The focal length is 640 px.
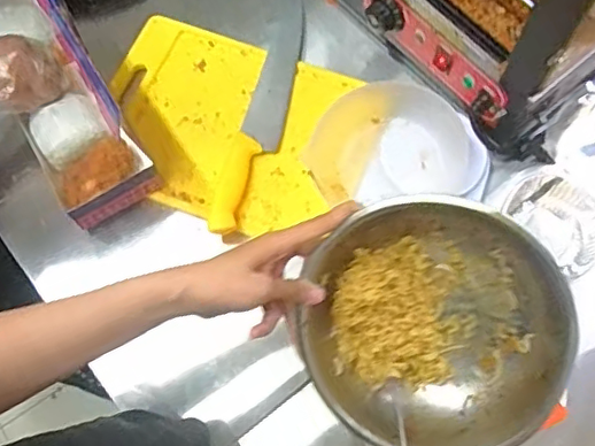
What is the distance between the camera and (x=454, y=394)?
1.909 feet

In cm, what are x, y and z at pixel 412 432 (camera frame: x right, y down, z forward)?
(10.4, 18.9, 57.8)

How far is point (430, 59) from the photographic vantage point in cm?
80.1

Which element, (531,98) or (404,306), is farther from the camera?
(531,98)

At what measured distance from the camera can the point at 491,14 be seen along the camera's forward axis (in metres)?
0.731

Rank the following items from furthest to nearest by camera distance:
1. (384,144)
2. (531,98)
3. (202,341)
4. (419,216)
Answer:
(202,341) → (384,144) → (531,98) → (419,216)

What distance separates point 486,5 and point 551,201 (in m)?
0.245

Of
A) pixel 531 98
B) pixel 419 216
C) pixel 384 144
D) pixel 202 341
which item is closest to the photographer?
pixel 419 216

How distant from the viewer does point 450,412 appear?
0.577 meters

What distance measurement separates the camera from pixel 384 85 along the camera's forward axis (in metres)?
0.771

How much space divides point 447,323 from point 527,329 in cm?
6.9

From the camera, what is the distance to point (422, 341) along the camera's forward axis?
1.885 ft

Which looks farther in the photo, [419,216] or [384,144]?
[384,144]

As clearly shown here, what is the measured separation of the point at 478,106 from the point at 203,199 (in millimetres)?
347

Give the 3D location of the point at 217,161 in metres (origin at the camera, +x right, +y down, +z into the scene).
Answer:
(-0.098, -0.075, 0.793)

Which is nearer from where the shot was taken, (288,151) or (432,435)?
(432,435)

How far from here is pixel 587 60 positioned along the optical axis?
72.5 cm

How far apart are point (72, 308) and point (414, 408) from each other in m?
0.314

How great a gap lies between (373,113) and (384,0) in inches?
5.58

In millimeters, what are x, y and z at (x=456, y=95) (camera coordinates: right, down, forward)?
(193, -154, 780)

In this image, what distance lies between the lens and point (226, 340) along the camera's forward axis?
91.5cm

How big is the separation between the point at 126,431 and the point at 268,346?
1.107 feet

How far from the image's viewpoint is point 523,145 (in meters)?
0.798
